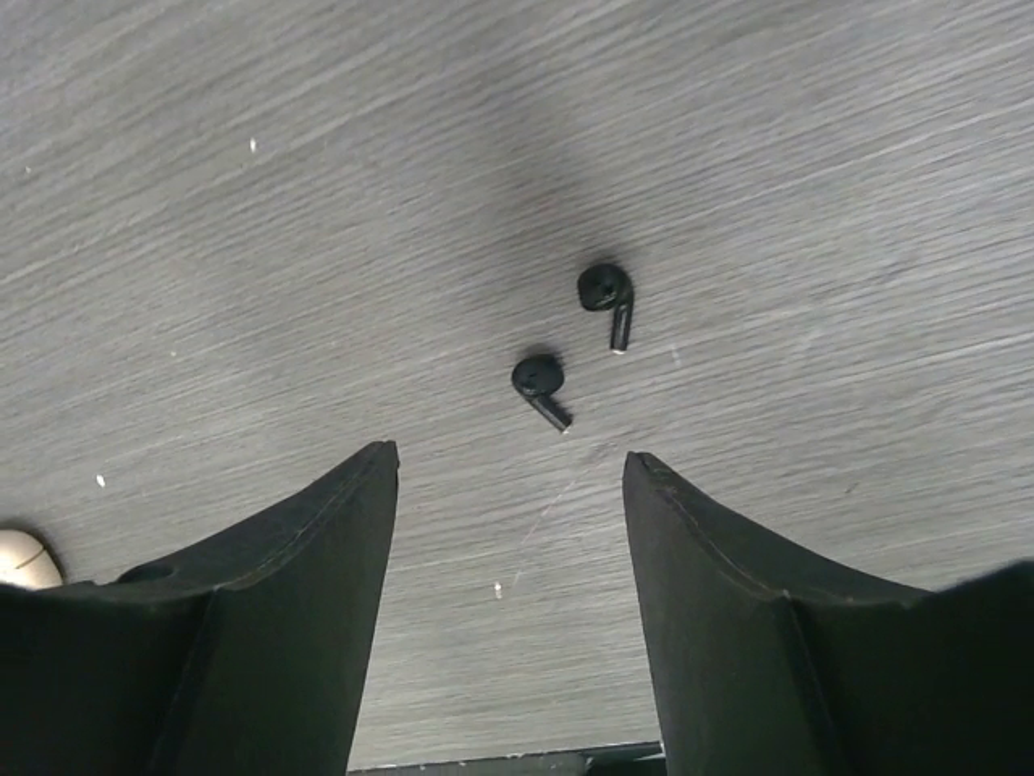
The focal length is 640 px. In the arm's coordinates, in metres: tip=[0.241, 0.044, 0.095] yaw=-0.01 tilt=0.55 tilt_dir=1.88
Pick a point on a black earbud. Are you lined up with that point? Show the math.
Black earbud: pixel (537, 379)
Going straight down, the gripper lands at: (552, 366)
Gap right in the picture ≈ -0.005 m
Gap up in the picture ≈ -0.005 m
Picture right, in the arm's axes = (cos(yaw), sin(yaw)) = (cos(-0.01), sin(-0.01)) = (1.000, -0.010)
Picture up, in the arm's axes = (-sin(yaw), cos(yaw)) = (0.010, 1.000)
Move = gap right × picture right + gap up × picture up = -0.005 × (1.000, -0.010) + (-0.005) × (0.010, 1.000) = (-0.005, -0.005) m
Goal = tip + move = (0.241, 0.044) + (-0.005, -0.005) = (0.236, 0.039) m
Distance to move = √((-0.005)² + (-0.005)²) = 0.007 m
Lined up (within 0.02 m)? 0.007 < 0.02, so yes
